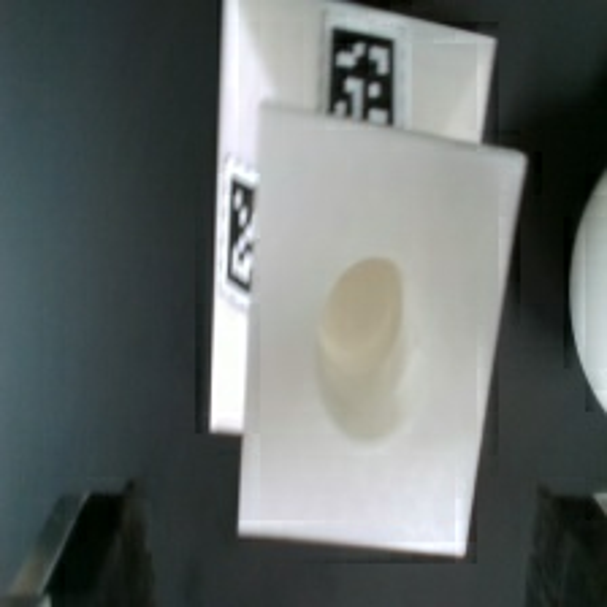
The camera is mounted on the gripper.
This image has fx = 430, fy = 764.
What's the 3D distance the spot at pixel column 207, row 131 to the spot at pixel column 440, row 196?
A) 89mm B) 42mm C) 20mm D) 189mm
A) 89mm
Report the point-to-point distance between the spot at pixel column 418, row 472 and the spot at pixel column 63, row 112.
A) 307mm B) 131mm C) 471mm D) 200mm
B) 131mm
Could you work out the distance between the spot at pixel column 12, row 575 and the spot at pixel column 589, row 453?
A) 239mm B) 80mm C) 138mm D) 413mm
A) 239mm
